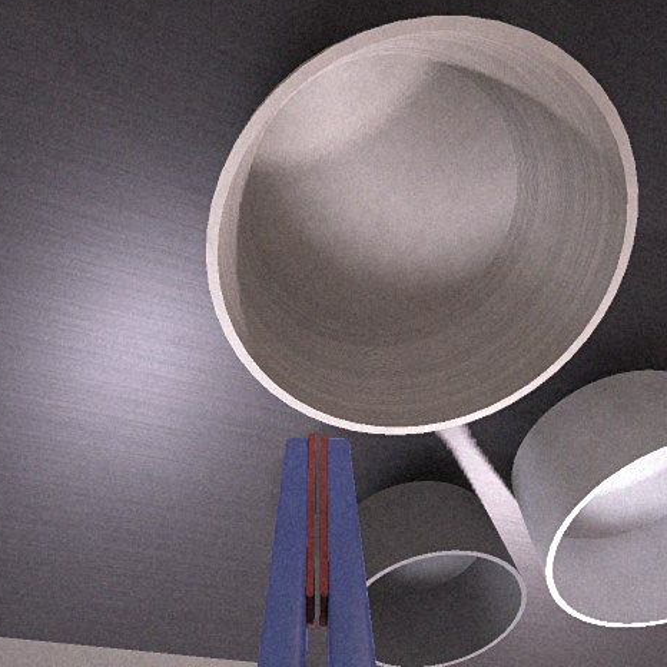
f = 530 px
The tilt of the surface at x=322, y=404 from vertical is 2°.
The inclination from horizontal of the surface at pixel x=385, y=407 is 87°.
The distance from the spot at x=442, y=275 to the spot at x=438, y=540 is 4.2 inches.
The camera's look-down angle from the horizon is 60°.
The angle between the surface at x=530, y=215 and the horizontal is 81°.
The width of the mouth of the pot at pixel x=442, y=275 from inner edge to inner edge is 4.0 inches.
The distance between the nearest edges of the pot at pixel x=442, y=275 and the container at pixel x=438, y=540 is 3.0 inches.
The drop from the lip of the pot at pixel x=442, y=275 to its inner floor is 2.1 inches.
